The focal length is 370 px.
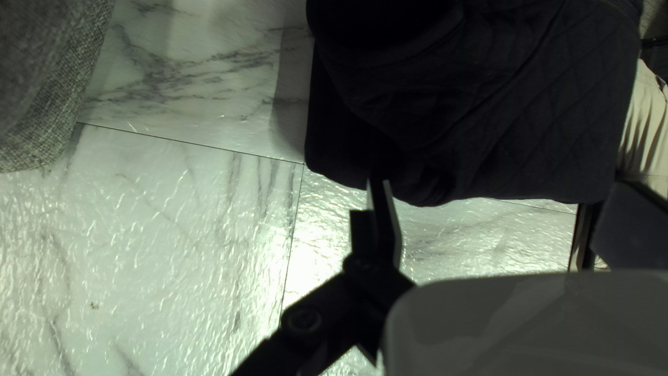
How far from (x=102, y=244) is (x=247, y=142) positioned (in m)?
0.10

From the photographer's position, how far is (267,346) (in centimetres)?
8.9

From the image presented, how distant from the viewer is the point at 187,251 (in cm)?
22.7

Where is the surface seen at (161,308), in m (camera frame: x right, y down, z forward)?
(-0.104, 0.067, 0.223)

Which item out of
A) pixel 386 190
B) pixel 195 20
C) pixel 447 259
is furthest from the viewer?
pixel 447 259

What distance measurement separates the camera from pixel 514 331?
6.6 cm

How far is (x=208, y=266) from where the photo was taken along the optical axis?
0.766ft

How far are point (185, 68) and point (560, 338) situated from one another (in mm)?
222

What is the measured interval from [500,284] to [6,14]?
0.484 ft

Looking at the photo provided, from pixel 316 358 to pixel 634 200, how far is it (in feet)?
0.39

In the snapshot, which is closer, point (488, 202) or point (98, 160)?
point (98, 160)

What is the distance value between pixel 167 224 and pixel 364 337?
0.16 metres

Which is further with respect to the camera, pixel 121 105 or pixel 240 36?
pixel 240 36

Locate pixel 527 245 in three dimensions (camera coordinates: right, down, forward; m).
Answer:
(0.187, 0.048, 0.366)

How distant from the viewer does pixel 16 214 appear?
189 mm

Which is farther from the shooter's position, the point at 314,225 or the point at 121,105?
the point at 314,225

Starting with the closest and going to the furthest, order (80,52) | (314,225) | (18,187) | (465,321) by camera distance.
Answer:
1. (465,321)
2. (80,52)
3. (18,187)
4. (314,225)

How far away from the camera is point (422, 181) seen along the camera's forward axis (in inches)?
7.95

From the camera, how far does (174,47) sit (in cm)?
21.4

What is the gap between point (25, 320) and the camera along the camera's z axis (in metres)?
0.19

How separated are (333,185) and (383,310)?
18.2 cm

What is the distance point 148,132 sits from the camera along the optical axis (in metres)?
0.21

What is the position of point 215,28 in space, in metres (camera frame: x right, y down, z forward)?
(-0.071, -0.100, 0.223)
